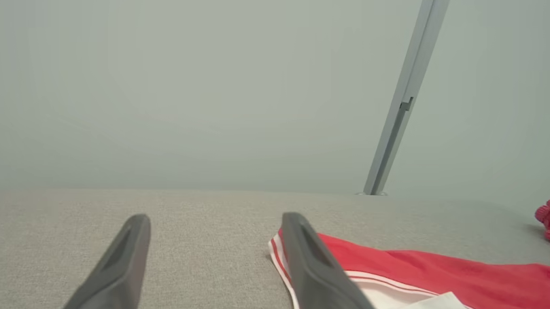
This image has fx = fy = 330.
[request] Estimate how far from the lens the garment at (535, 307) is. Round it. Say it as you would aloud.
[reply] Thirty-three centimetres
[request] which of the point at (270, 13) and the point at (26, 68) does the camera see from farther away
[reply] The point at (270, 13)
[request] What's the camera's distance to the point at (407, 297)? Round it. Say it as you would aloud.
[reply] Twenty-nine centimetres
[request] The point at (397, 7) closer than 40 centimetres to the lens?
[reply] No
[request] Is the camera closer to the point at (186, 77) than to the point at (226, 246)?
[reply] No
